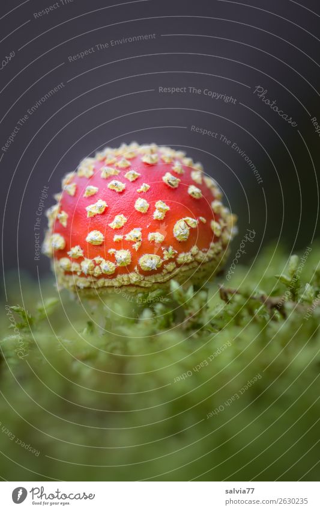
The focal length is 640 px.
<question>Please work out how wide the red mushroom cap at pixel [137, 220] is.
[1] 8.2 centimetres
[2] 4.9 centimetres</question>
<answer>[2]</answer>
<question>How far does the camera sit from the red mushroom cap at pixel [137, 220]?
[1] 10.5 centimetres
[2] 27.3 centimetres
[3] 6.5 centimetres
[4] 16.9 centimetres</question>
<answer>[4]</answer>
